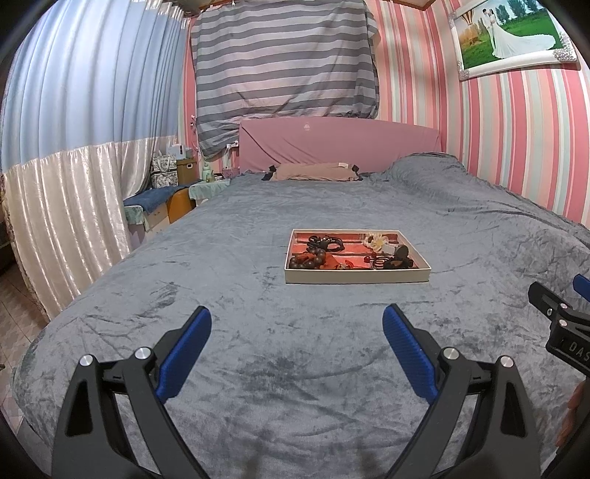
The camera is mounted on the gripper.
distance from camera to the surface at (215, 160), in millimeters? Around 2152 mm
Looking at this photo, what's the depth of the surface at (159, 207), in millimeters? Around 1694 mm
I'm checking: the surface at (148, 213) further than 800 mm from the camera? Yes
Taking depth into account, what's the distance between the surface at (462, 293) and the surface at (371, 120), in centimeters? Around 194 cm
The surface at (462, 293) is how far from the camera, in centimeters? Around 40 cm
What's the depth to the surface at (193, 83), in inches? Around 70 in
